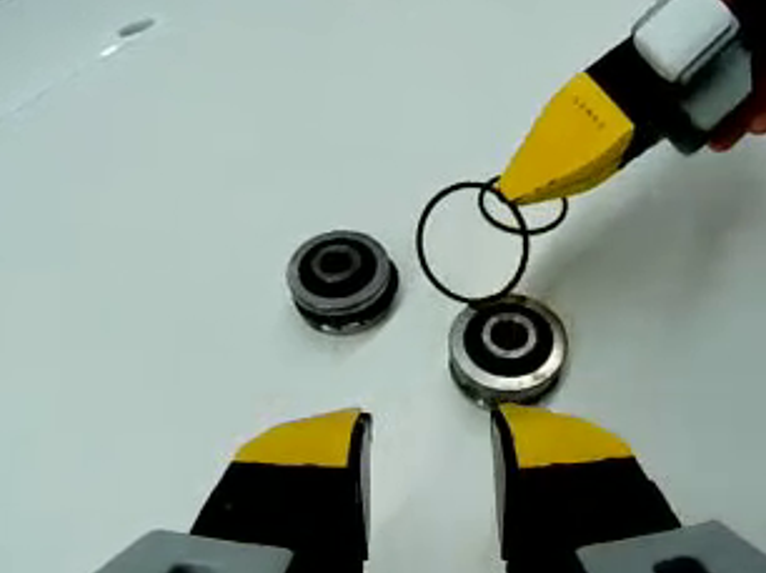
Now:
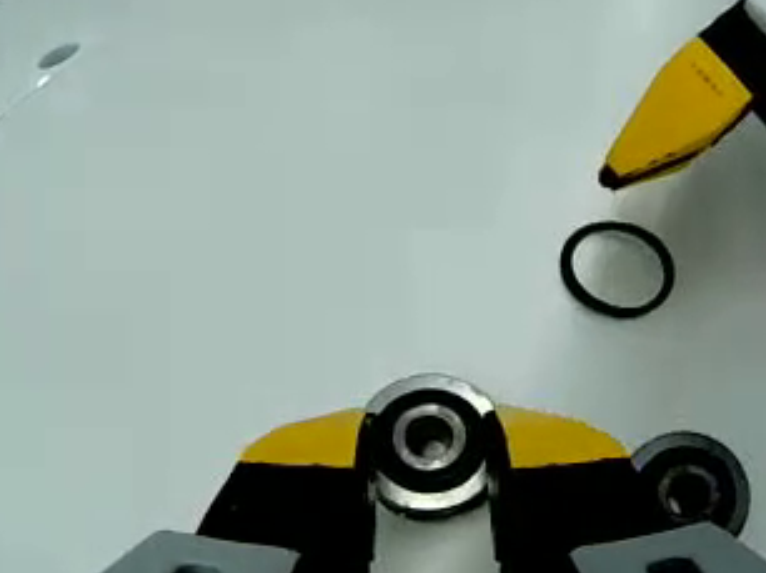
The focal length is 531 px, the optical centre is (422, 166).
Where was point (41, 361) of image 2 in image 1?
[92, 228]
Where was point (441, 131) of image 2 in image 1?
[417, 101]
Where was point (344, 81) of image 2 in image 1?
[355, 63]
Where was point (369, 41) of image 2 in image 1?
[382, 35]
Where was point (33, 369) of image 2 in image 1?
[85, 232]
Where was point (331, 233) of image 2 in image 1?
[317, 160]
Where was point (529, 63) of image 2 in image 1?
[504, 59]
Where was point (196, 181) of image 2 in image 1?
[230, 122]
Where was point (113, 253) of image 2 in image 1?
[160, 164]
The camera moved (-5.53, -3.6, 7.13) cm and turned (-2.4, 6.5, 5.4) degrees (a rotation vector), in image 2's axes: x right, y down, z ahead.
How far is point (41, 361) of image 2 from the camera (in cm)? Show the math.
Match in image 1: (92, 228)
Lens distortion: too large to triangulate
Depth by eye ≈ 16.3 cm
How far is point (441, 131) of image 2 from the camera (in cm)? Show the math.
Match in image 1: (417, 101)
Lens distortion: small
Without the rotation = (417, 101) rotated by (2.4, -6.5, -5.4) degrees = (349, 81)
Disparity in x = 349 − 441 = -92 px
Pixels from centre = 349 − 422 = -73 px
Depth = (focal length × move right − pixels from centre × move ahead) ÷ disparity = (531 × (-5.53) − (-73) × 7.13) ÷ (-92) = (-2936.43 − (-520.49)) ÷ (-92) = -2415.94 ÷ (-92) = 26.3 cm
